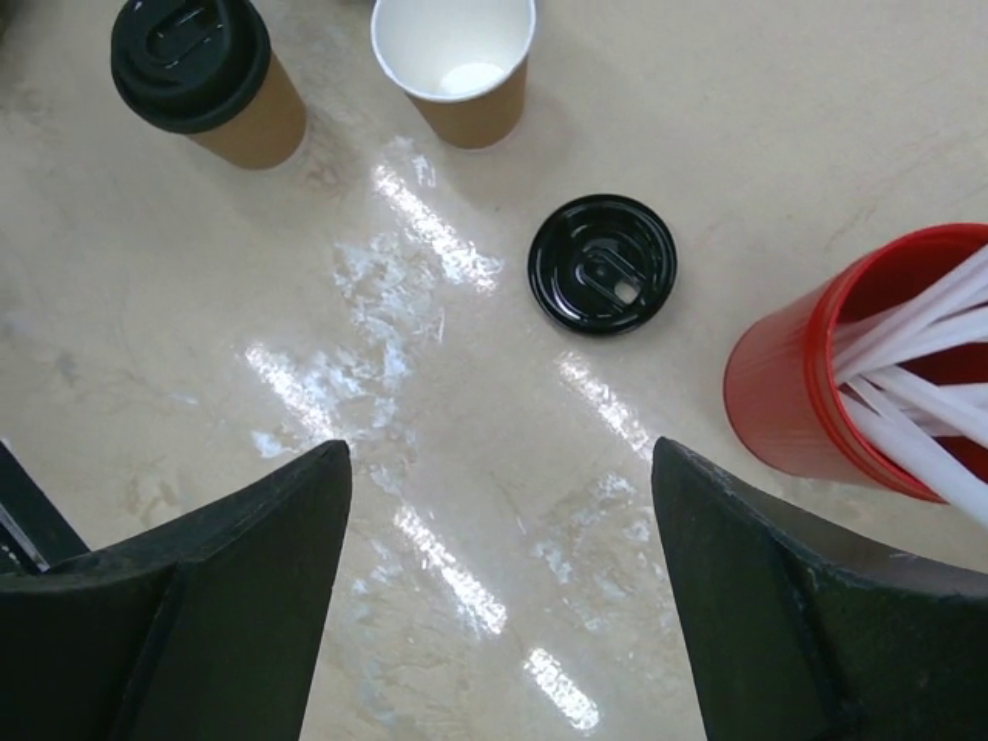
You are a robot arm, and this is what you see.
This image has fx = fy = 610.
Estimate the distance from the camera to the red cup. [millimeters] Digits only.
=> 274
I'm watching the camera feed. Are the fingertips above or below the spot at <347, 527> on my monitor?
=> above
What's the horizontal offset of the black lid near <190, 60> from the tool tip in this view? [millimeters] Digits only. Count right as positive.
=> -166
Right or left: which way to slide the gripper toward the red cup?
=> right
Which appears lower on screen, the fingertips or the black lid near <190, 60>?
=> the fingertips
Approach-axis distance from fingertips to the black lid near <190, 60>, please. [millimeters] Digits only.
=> 250
